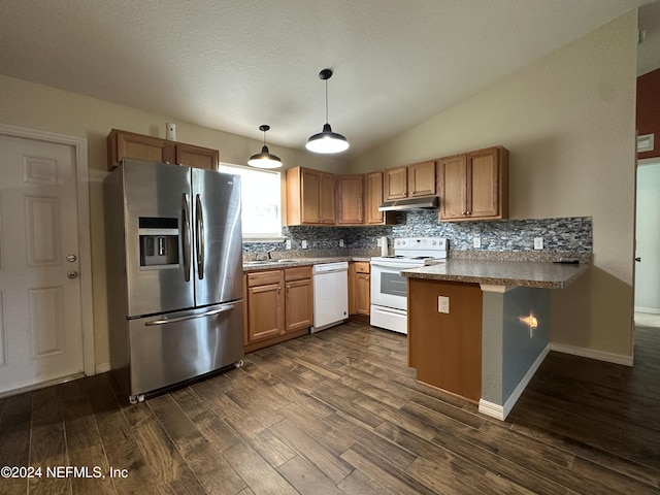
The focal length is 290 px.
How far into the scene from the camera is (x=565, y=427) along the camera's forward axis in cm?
185

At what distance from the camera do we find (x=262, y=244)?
3.95 m

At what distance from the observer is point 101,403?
2230mm

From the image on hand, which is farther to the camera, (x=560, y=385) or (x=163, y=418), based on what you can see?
(x=560, y=385)

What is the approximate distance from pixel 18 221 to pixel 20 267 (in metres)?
0.38

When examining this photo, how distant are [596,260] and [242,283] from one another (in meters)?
3.52

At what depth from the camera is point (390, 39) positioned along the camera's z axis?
2533 mm

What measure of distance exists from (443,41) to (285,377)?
10.9ft

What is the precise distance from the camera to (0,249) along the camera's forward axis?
2.32 meters

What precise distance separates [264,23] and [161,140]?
1.38 meters

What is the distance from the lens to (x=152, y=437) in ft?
6.00

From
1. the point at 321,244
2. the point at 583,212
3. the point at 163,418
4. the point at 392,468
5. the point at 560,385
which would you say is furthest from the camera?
the point at 321,244

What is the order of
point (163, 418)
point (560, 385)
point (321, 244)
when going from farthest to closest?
point (321, 244) → point (560, 385) → point (163, 418)

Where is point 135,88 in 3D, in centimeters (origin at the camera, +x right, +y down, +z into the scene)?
(-171, -140, 258)

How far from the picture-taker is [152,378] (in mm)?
2297

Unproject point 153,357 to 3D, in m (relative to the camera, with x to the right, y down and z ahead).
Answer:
(-1.40, 0.87, 2.31)

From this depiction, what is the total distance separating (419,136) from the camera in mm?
4137

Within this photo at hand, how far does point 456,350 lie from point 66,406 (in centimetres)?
294

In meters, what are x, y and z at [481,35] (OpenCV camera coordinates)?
(1.36, -1.91, 2.64)

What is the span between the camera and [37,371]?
2.48 meters

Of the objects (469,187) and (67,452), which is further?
(469,187)

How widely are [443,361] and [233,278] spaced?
6.42 ft

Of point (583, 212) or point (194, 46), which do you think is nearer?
point (194, 46)
